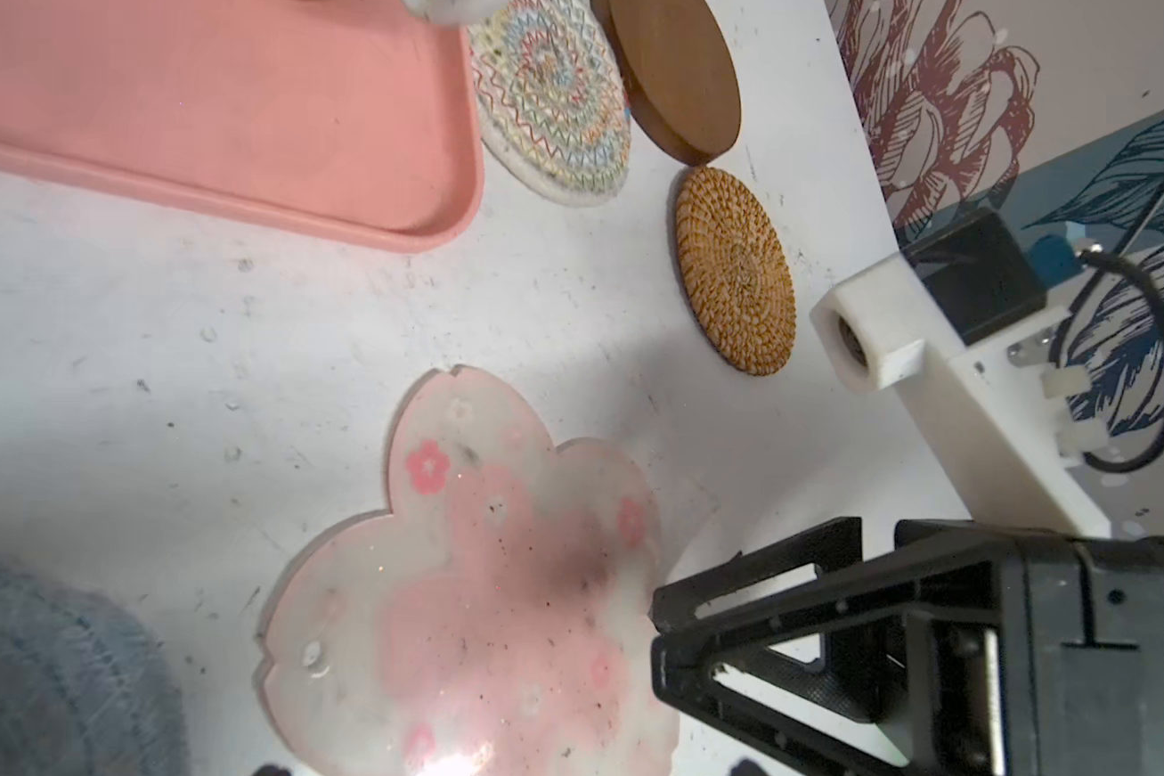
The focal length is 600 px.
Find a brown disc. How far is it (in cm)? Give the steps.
Pixel: (736, 274)
Opposite edges: (700, 169), (768, 373)
Size in the image = sqrt((768 - 700)^2 + (373 - 169)^2) = 215 px
Physical size ≈ 10.6 cm
Depth = focal length * physical size / size in the image = 600 * 10.6 / 215 = 29.6 cm
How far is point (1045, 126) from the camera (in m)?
0.463
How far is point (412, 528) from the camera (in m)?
0.178
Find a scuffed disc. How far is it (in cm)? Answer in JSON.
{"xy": [546, 74], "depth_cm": 24.8}
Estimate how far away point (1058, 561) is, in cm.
12.1
